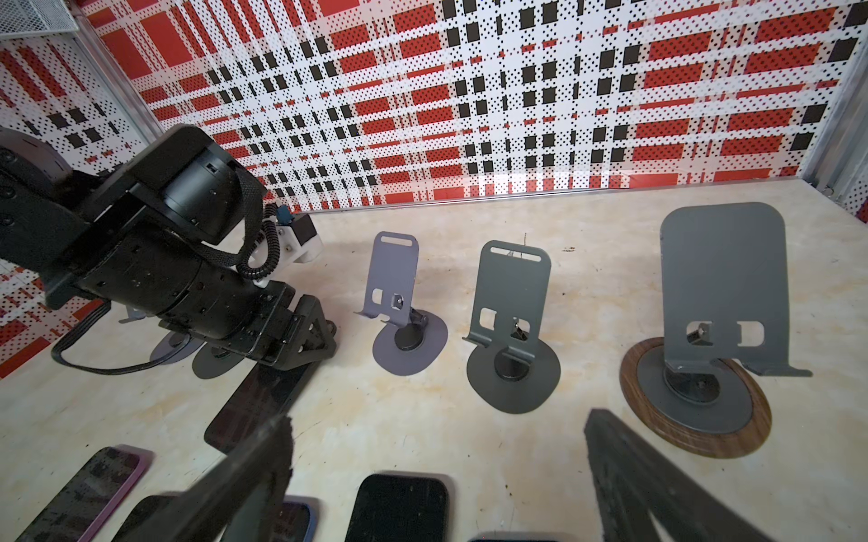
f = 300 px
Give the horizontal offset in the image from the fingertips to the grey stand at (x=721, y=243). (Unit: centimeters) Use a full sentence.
Relative to the jaws, the side-to-side position of the grey stand at (x=721, y=243) is 18.0 centimeters right.
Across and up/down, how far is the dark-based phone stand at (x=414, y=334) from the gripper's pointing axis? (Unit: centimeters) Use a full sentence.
Aligning the claw with the dark-based phone stand at (x=414, y=334) in the gripper frame takes 2.5 centimeters left and 13.3 centimeters down.
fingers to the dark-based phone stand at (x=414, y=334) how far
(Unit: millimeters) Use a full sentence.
Distance from the claw tips to the dark-based phone stand at (x=414, y=334) is estimated at 252 millimeters.
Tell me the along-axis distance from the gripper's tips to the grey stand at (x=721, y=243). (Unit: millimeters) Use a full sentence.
Measured along the approach axis, the fingertips are short of the grey stand at (x=721, y=243) by 113 millimeters.
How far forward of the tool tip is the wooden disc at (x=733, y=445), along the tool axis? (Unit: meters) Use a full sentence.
The axial distance from the jaws to the wooden disc at (x=733, y=445) is 0.068 meters.
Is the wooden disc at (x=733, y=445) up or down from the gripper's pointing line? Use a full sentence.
In the gripper's frame, the vertical direction toward the wooden disc at (x=733, y=445) is down.
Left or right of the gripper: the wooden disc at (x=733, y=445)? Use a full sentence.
In this image, the wooden disc at (x=733, y=445) sits on the gripper's right.
